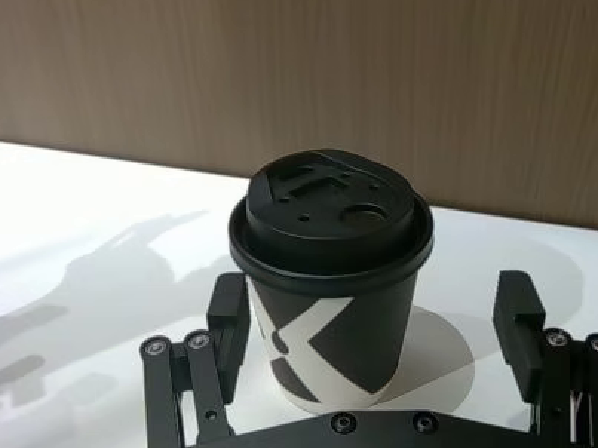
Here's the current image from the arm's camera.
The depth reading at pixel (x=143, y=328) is 35.7 centimetres.
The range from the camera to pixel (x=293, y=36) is 41.0 centimetres.
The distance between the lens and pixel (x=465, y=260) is 37.7 centimetres.
